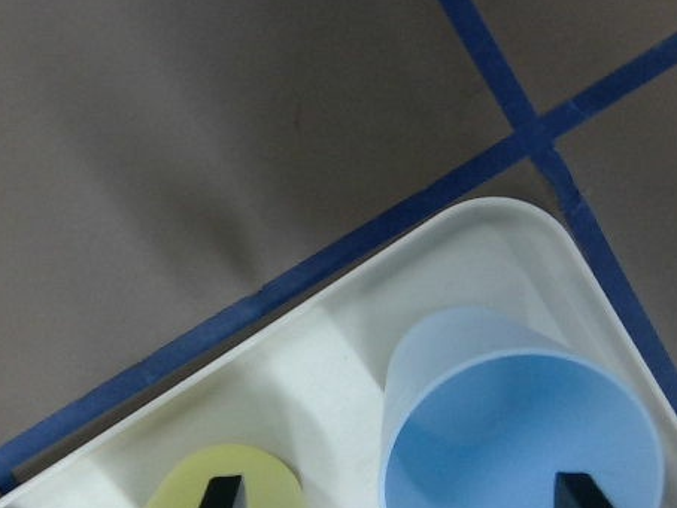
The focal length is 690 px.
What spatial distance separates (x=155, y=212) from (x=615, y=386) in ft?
0.54

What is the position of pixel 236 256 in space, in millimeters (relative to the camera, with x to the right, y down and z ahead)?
(-38, 1, 255)

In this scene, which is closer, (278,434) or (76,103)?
(76,103)

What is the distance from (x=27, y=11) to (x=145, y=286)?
0.10m

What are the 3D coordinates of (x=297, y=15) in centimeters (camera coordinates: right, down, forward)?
(-1.4, -8.3, 24.1)

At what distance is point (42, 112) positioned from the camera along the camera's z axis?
24.3 cm

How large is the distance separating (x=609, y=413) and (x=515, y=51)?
0.13 m

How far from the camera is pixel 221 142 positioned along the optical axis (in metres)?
0.25

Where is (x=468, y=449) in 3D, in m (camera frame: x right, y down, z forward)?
(0.049, 0.074, 0.260)

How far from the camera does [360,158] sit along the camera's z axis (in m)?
0.25

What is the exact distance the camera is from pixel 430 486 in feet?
0.76

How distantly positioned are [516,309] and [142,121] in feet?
0.50

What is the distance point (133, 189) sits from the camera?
0.817ft

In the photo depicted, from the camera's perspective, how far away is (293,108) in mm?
246

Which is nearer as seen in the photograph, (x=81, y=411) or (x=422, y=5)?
(x=422, y=5)

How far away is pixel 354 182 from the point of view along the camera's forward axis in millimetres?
252

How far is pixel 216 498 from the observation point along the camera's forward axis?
14.0cm

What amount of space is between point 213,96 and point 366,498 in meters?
0.16

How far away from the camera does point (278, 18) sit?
0.24m

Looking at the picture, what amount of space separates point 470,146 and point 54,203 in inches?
5.95
